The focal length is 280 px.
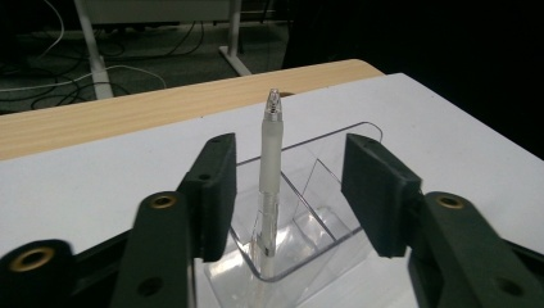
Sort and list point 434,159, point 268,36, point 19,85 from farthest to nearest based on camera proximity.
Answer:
point 268,36
point 19,85
point 434,159

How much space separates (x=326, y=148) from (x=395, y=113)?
26.8cm

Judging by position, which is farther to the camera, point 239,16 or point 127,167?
point 239,16

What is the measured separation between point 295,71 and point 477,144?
0.991 ft

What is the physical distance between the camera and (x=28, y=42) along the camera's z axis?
4.804 ft

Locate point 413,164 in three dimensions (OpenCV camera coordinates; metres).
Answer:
(0.170, 0.013, 0.333)

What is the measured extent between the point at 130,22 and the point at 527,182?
63.48 inches

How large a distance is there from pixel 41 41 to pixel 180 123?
1741 mm

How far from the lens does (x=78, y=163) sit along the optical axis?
255 mm

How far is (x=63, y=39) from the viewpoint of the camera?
157.0 cm

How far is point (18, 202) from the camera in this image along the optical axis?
220 mm

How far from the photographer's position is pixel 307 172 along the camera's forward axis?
194 millimetres

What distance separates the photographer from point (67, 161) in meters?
0.25

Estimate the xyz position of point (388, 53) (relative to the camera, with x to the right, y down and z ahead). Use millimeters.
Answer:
(417, -364, 999)

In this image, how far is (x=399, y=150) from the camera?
348mm

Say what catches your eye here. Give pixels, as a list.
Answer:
- pen [272,159]
- organizer [308,141]

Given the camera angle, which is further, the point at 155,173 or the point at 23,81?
the point at 23,81

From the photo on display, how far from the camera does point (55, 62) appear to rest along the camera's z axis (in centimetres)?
142.7
